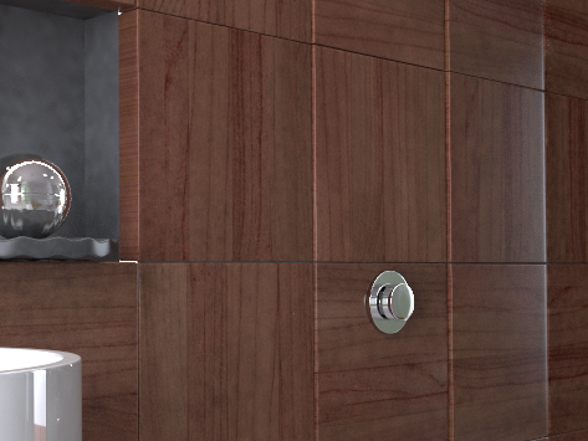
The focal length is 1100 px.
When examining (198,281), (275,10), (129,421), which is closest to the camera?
(129,421)

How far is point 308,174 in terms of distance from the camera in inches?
62.9

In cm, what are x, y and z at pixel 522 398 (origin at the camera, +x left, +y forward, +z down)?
(-41, 195, 32)

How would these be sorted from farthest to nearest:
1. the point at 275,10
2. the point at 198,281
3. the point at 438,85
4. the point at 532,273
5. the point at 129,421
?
the point at 532,273, the point at 438,85, the point at 275,10, the point at 198,281, the point at 129,421

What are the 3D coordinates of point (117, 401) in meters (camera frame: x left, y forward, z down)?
(0.22, 1.34, 0.22)

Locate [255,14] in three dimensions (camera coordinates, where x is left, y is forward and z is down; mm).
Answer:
(53, 1535, -285)

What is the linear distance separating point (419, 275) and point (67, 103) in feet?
2.09

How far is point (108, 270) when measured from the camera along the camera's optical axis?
1340 mm

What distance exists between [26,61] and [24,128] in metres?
0.09

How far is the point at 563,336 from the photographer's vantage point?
2.00 m

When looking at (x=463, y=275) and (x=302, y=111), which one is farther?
(x=463, y=275)

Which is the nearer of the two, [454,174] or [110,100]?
[110,100]

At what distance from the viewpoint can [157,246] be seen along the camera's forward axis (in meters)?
1.39

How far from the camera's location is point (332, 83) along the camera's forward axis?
1635 millimetres

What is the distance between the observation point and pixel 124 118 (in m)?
1.40

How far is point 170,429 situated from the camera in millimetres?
1397

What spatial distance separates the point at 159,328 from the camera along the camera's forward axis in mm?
1391

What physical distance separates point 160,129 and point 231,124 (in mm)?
122

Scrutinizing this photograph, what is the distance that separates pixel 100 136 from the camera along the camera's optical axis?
1440 mm

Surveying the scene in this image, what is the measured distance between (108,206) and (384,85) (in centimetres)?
52

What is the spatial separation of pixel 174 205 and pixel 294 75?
29cm

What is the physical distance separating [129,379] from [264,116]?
16.5 inches

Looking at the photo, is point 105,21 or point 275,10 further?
point 275,10
